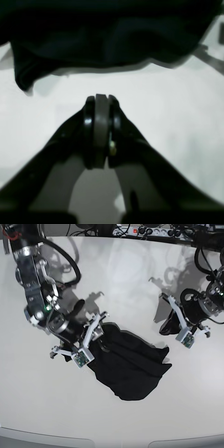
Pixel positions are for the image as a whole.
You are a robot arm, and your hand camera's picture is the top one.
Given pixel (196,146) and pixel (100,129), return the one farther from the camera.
Looks like pixel (196,146).
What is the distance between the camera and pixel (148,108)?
About 7.6 inches.
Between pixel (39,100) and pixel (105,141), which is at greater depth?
Pixel (39,100) sits farther back.
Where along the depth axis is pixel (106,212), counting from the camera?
It's roughly 6.5 inches from the lens.
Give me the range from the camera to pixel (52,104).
Roughly 7.4 inches from the viewpoint.
